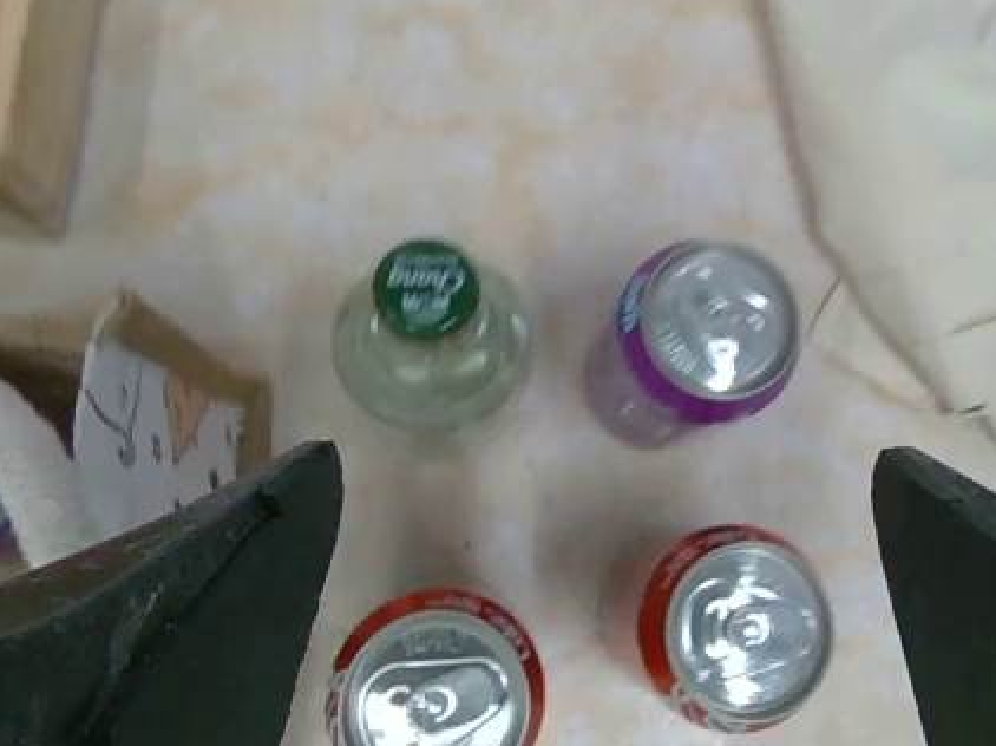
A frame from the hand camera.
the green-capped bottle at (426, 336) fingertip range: 10.0 centimeters
